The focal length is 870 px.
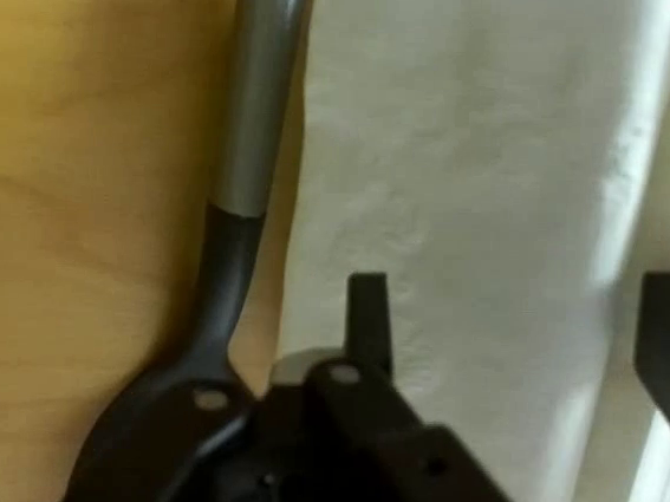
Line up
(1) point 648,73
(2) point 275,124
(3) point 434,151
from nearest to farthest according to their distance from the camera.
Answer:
(1) point 648,73 < (3) point 434,151 < (2) point 275,124

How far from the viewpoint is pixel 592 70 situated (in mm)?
158

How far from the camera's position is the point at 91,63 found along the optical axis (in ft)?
0.90

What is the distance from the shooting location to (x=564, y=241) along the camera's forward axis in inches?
6.66

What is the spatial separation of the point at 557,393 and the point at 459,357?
0.071 ft

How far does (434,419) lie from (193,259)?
0.14 metres

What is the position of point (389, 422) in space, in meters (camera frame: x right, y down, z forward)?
(0.007, 0.022, 0.112)

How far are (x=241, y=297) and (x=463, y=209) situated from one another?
0.458 ft

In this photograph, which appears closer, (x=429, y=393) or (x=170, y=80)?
(x=429, y=393)

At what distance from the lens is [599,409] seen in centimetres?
18.0

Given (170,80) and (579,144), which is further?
(170,80)

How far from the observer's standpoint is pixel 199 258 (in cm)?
31.3

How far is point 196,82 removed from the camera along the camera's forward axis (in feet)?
0.94

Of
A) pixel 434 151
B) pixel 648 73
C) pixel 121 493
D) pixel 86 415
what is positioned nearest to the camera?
pixel 121 493

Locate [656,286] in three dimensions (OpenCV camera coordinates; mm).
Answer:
(59, 6, 157)

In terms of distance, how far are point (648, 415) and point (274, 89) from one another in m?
0.15

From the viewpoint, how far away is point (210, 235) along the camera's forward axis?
28.9 cm

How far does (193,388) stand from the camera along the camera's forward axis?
11.9cm

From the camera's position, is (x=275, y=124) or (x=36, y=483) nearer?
(x=275, y=124)

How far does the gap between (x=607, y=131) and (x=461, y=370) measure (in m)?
0.06

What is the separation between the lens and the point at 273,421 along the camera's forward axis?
0.402 ft

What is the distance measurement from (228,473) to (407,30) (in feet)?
0.33

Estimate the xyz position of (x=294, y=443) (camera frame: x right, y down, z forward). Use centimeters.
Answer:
(-0.5, 2.6, 11.8)
